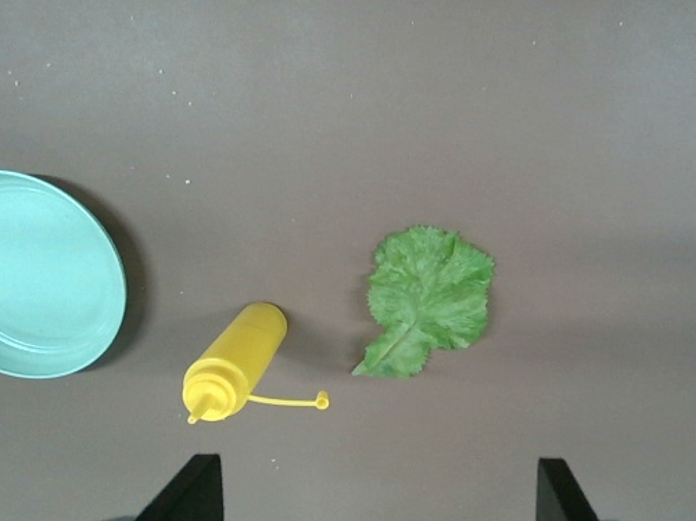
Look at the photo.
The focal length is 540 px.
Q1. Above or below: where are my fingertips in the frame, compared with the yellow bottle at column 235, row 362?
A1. below

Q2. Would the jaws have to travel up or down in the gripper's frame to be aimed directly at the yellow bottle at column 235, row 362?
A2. down

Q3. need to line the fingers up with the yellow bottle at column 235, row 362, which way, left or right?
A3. left

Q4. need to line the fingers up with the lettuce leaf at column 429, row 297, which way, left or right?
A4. right

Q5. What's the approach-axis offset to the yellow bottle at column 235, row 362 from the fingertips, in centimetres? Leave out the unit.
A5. 23.0

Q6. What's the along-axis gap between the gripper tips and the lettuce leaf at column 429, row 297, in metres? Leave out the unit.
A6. 0.336

